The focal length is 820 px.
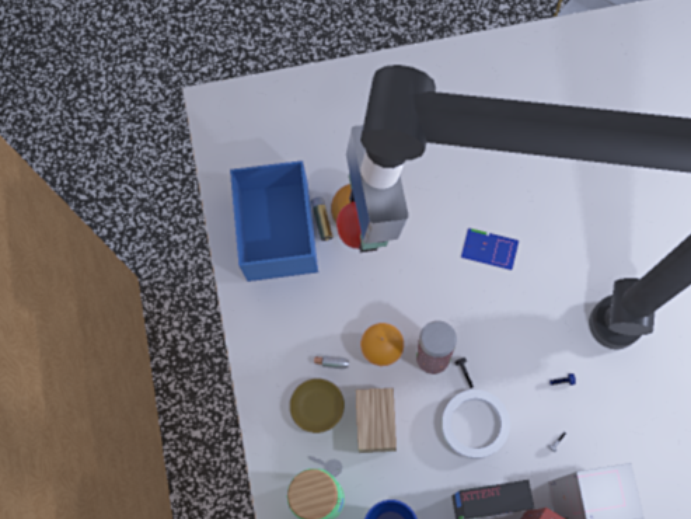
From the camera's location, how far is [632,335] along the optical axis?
1.224 metres

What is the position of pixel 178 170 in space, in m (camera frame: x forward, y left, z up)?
(2.362, 0.467, 0.248)

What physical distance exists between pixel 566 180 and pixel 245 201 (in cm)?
53.0

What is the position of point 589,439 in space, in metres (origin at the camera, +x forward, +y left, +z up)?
(1.211, -0.369, -0.272)

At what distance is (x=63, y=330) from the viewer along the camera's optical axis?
1580 mm

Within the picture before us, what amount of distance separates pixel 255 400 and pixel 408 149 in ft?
1.972

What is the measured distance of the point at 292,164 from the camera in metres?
1.297

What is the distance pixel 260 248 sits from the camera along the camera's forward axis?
133.3 centimetres

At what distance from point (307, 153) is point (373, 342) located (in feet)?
1.183

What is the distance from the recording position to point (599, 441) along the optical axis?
47.60 inches

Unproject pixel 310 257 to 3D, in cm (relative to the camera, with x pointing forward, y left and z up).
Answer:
(124.5, 5.2, 0.3)

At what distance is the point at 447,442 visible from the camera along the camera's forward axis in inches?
47.60

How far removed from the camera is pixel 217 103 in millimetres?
1426

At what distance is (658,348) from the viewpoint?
49.22 inches

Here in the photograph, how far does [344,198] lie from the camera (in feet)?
4.197
